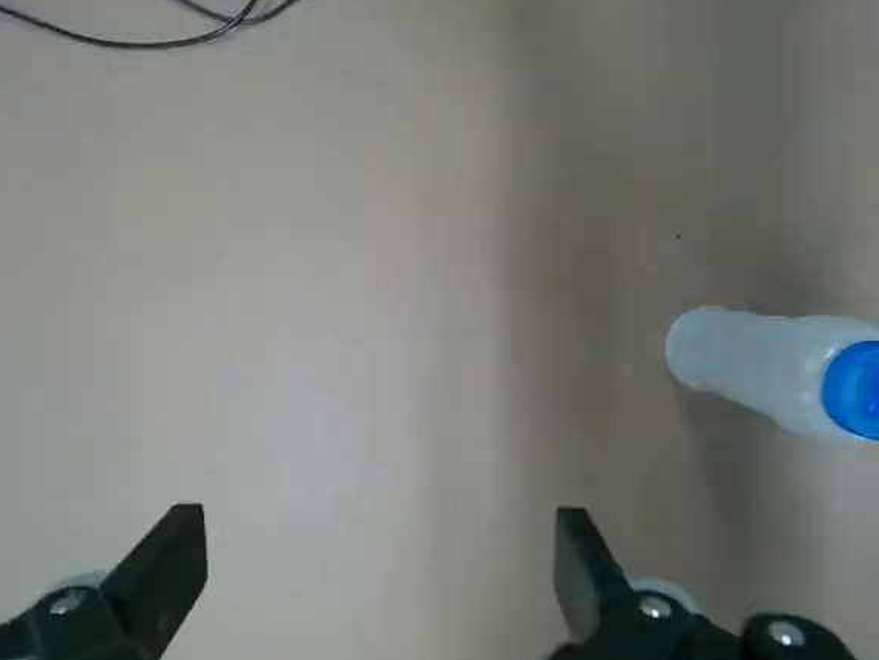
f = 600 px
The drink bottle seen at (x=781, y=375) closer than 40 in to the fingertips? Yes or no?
yes
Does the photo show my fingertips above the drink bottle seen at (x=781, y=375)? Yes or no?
no
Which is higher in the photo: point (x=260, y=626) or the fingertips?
the fingertips
